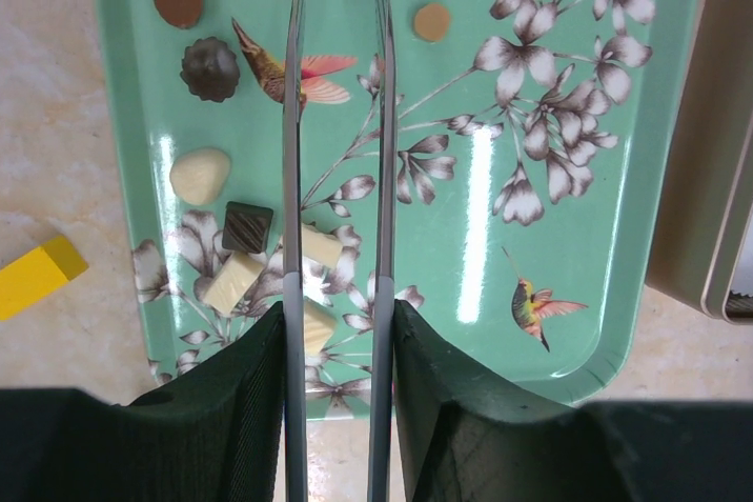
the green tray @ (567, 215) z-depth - 28 centimeters
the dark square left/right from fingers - Left by 5 centimeters
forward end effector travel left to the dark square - 10 centimeters
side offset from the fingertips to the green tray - Right by 14 centimeters
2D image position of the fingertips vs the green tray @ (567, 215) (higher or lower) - Lower
